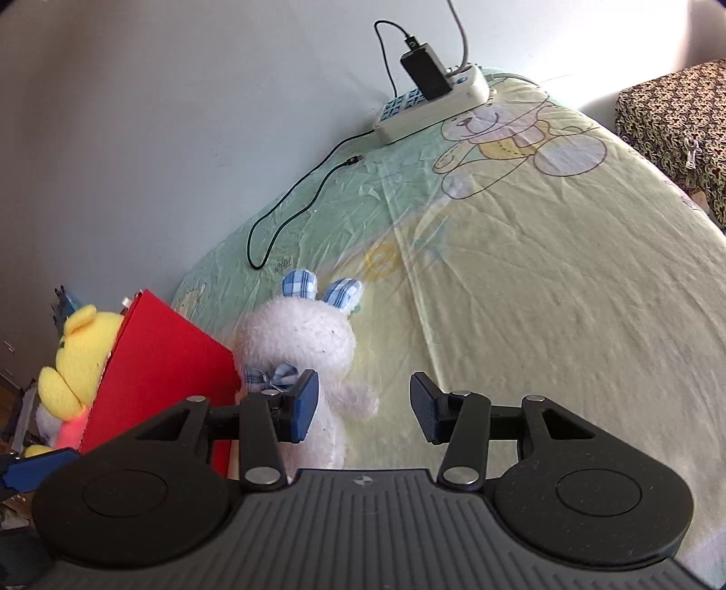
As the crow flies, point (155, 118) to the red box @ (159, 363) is 49 cm.
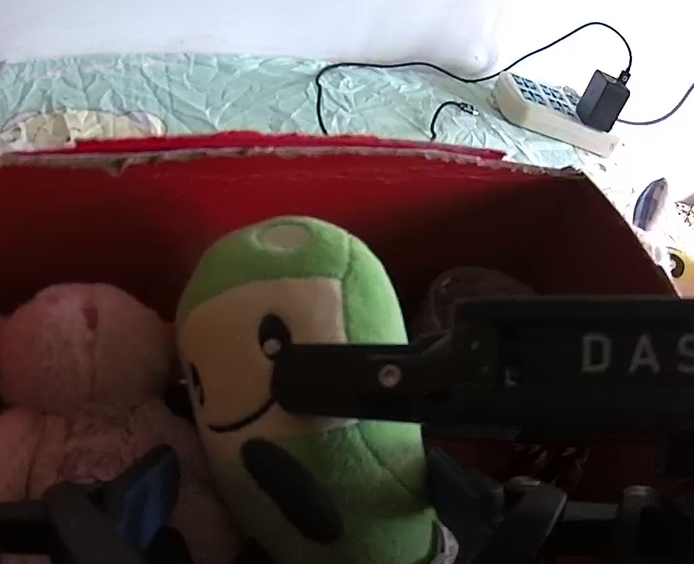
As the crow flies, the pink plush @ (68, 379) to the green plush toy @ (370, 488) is 9 cm.
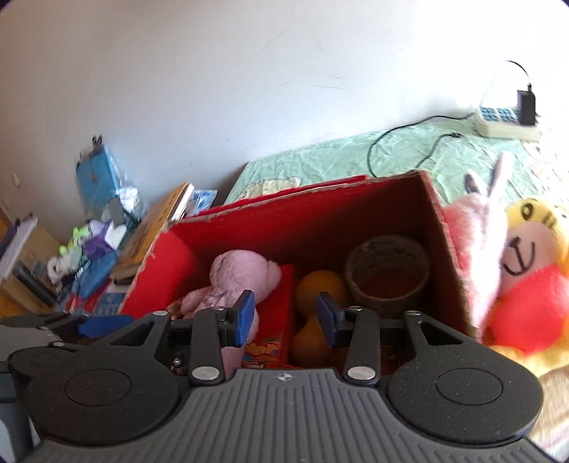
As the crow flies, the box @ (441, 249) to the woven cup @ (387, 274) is 11 cm.
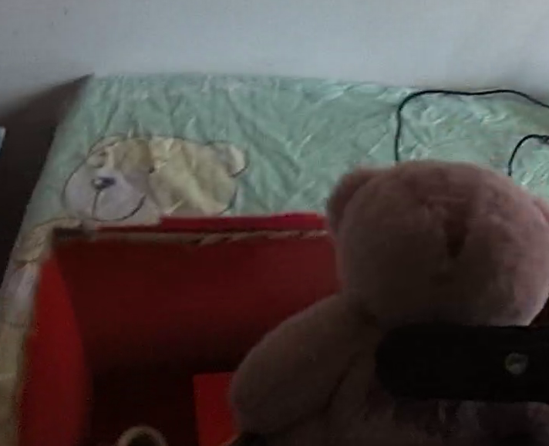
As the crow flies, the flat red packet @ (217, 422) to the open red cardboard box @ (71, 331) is 8 cm.
